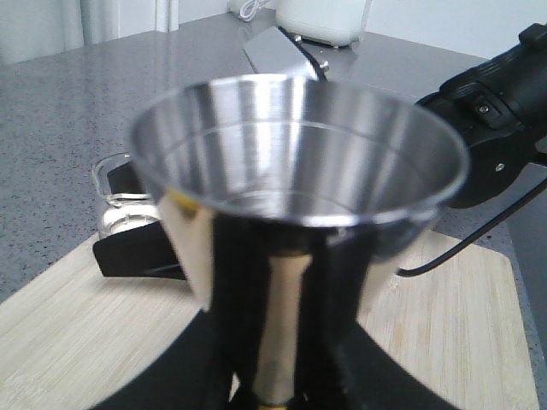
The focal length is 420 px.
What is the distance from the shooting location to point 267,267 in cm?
5.7

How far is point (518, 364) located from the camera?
0.250 m

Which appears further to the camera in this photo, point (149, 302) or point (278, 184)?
point (149, 302)

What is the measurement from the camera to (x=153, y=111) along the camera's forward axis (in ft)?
0.277

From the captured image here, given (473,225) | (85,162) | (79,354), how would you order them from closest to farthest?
(79,354), (85,162), (473,225)

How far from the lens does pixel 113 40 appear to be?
2.401ft

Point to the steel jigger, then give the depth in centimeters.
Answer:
(294, 171), 11.2 centimeters

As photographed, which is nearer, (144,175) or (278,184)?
(144,175)

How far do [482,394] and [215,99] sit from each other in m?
0.223

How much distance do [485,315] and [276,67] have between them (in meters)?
0.212

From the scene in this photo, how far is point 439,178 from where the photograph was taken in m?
0.086

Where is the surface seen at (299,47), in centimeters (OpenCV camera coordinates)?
(1.3, -7.0, 20.9)

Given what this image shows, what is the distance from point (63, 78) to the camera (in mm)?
551

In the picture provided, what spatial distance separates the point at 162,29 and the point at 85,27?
19.7 cm

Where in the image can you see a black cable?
(461, 244)

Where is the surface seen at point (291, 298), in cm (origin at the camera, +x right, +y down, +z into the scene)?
(0.3, 1.6, 6.1)

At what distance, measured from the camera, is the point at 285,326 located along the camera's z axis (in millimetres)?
65

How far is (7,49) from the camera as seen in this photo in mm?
567
